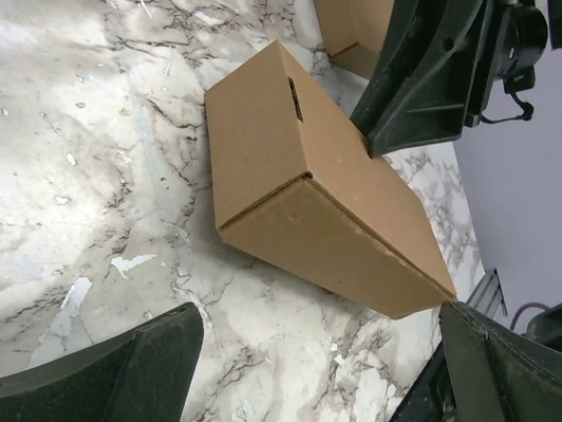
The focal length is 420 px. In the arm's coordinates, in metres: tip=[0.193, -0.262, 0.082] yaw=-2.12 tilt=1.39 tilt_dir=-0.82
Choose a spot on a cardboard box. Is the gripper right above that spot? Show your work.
Cardboard box: at (321, 211)
Where the gripper would land: (187, 333)
Error right in the image ≈ 0.010 m
Error up in the image ≈ 0.047 m
Image right, in the arm's axes = (cos(yaw), sin(yaw)) = (cos(-2.12), sin(-2.12)) = (-0.522, -0.853)
Image up, in the arm's axes = (-sin(yaw), cos(yaw)) = (0.853, -0.522)
Move = error right * image right + error up * image up = 0.010 * (-0.522, -0.853) + 0.047 * (0.853, -0.522) = (0.035, -0.033) m
Target = tip + move = (0.193, -0.262) + (0.035, -0.033) = (0.228, -0.295) m
Length of the move = sqrt(0.035^2 + (-0.033)^2) = 0.048 m
Lined up (within 0.02 m)? 0.048 >= 0.02, so no
